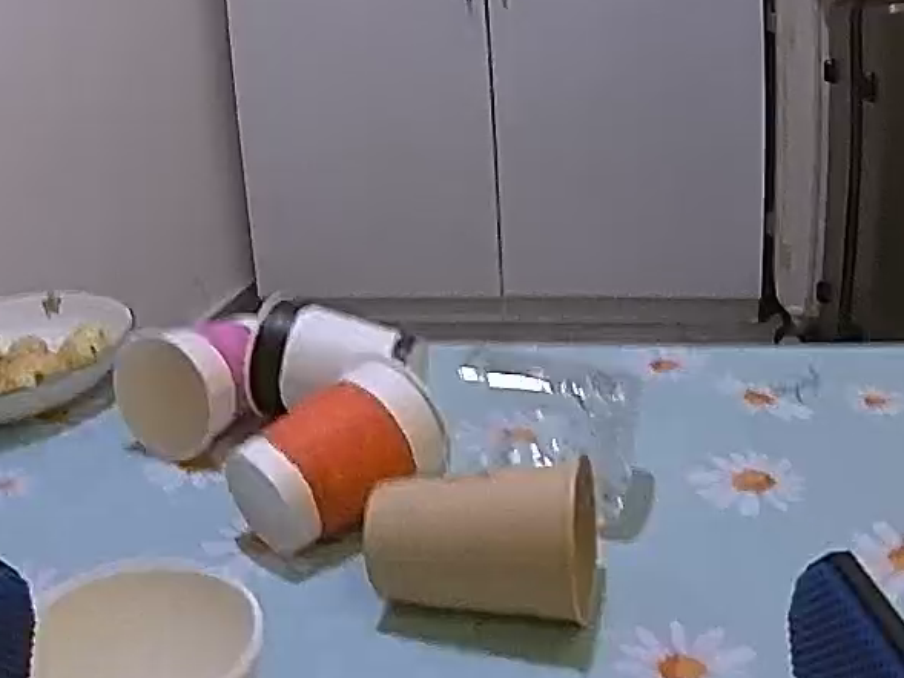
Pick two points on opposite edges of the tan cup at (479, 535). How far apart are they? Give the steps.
Physical size ≈ 5.5 cm
Opposite edges: (475, 475), (486, 611)
Apparent size = √((486 - 475)² + (611 - 475)²) = 136 px
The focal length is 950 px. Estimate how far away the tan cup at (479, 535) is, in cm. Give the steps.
Depth = focal length · physical size / apparent size = 950 · 5.5 / 136 = 38.4 cm
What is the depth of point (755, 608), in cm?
36.2
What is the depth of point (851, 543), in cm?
39.2
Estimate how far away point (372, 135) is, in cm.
175.3
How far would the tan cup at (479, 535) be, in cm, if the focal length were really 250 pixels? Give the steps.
Depth = focal length · physical size / apparent size = 250 · 5.5 / 136 = 10.1 cm
